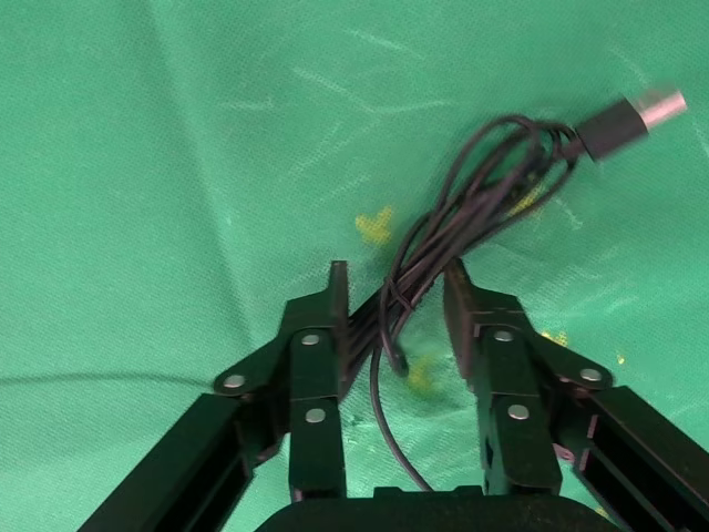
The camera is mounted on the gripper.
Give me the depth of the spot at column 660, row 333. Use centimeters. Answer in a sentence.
The z-distance from the camera to the spot at column 660, row 333 is 20.5 cm.

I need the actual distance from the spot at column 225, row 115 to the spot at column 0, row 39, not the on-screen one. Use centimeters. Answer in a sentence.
Measured in 3D, the distance from the spot at column 225, row 115 to the spot at column 0, row 39 is 8.7 cm.

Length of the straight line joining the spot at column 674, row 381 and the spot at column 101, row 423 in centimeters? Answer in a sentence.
The real-world distance between the spot at column 674, row 381 and the spot at column 101, row 423 is approximately 25.3 cm.

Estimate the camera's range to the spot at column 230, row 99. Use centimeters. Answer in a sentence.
The distance between the lens and the spot at column 230, row 99 is 18.9 cm.

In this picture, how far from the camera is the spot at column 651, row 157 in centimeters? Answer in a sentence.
From the viewpoint of this photo, the spot at column 651, row 157 is 19.2 cm away.

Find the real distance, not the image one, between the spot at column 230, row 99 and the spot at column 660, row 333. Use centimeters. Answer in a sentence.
Going straight from the spot at column 230, row 99 to the spot at column 660, row 333 covers 20.4 cm.

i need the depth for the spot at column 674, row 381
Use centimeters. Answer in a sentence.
The spot at column 674, row 381 appears at a camera distance of 20.8 cm.

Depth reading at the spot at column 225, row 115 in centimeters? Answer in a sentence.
As far as I can tell, the spot at column 225, row 115 is 19.0 cm from the camera.

